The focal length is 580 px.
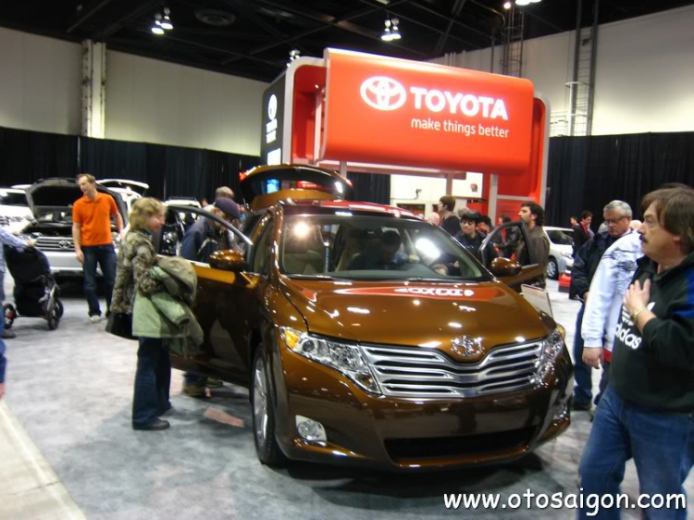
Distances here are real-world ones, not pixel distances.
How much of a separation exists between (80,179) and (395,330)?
18.1ft

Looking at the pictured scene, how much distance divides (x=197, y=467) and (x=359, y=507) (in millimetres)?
985

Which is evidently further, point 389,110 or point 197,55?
point 197,55

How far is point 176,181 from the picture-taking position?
22.2 m

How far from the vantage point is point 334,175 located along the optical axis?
6.18 meters

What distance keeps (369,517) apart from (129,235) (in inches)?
85.5

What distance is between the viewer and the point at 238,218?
6.30 meters

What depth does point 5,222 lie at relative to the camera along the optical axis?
10.3 m

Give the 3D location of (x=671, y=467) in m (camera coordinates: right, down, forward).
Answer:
(1.07, 0.68, 1.93)

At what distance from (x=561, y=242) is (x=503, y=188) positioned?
16.8ft

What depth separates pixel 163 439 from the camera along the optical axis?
363 centimetres

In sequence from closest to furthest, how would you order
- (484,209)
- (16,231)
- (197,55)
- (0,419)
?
(0,419)
(16,231)
(484,209)
(197,55)

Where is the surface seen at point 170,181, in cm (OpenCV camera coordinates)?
(-666, -295, 2208)

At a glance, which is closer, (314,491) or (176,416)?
(314,491)

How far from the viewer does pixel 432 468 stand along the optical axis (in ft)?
8.67

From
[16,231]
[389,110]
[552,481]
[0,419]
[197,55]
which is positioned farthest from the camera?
[197,55]

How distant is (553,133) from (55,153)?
53.1ft

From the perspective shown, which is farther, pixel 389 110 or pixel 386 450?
pixel 389 110

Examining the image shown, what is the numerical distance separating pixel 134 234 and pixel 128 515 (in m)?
1.63

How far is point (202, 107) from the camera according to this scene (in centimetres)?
2300

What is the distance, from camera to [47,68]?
1894 centimetres

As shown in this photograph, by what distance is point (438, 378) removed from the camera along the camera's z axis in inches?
104

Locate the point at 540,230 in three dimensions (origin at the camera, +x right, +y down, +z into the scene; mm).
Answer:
(1840, -277, 5551)
